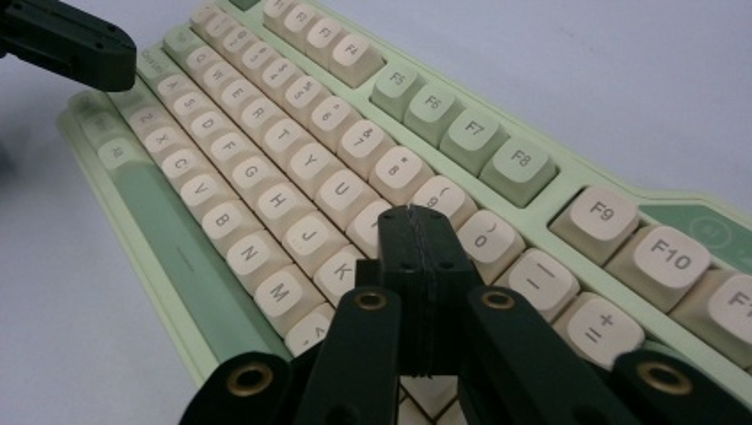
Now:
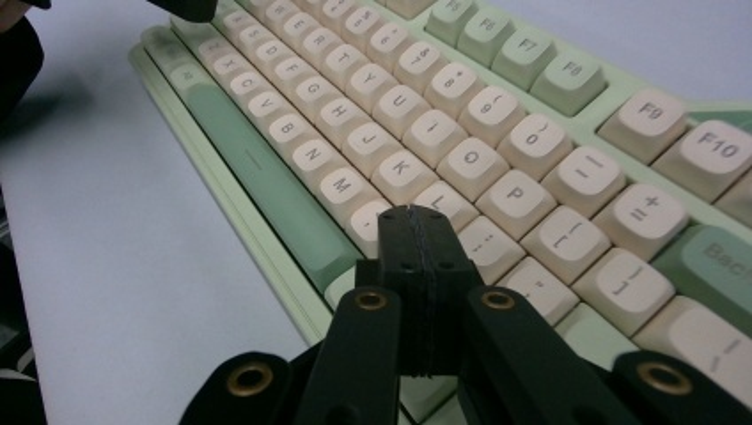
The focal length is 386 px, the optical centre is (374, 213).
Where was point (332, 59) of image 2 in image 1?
[271, 136]
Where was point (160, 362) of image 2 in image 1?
out of view
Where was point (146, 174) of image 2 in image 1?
[77, 258]
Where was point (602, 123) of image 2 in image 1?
[553, 216]
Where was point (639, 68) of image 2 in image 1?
[592, 131]
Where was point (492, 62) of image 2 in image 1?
[439, 143]
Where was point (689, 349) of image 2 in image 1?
out of view
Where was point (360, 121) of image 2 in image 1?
[301, 213]
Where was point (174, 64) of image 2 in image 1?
[103, 138]
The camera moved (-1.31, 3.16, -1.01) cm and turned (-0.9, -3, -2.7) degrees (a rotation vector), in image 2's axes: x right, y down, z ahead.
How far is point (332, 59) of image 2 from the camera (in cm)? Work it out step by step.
Same point in image 1: (271, 136)
Lens distortion: small
With the camera's turn undone = (271, 136) rotated by (0.9, 3, 2.7) degrees = (296, 126)
Shift in y = 126 - 59 = 67 px
Pixels from centre = 126 - 213 = -87 px
Depth = (focal length · move down - pixels from centre · move ahead) / shift = (386 · 3.16 - (-87) · (-1.01)) / 67 = (1219.76 - 87.87) / 67 = 1131.89 / 67 = 16.9 cm
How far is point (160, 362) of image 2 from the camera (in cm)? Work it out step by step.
Same point in image 1: out of view, so can't triangulate
Depth ≈ 14.4 cm
